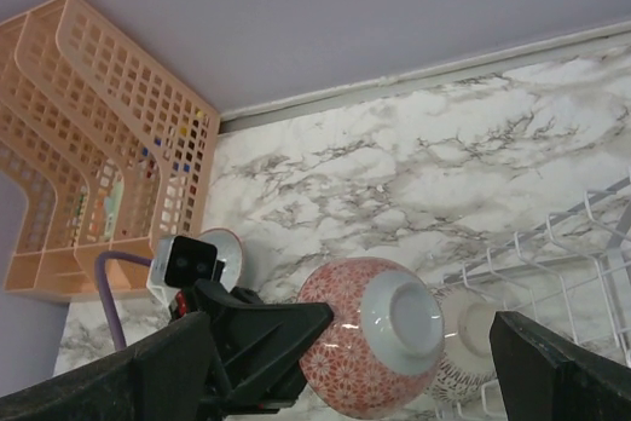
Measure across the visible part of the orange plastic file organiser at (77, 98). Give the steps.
Physical size ~ 31.3 cm
Edge pixels: (14, 154), (217, 125)
Size in pixels = sqrt((217 - 14)**2 + (154 - 125)**2) = 205 px
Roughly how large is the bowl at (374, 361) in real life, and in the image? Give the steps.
Physical size ~ 10.4 cm
Edge pixels: (368, 257), (374, 417)
Size in pixels = sqrt((374 - 368)**2 + (417 - 257)**2) = 160 px
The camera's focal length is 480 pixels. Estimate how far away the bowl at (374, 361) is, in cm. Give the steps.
Distance from the camera = focal length * physical size / size in pixels = 480 * 10.4 / 160 = 31.2 cm
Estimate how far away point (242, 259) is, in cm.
63.0
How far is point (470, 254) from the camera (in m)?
0.559
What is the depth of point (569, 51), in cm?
58.4
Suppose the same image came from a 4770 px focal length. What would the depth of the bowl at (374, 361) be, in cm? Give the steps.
Distance from the camera = focal length * physical size / size in pixels = 4770 * 10.4 / 160 = 310.1 cm
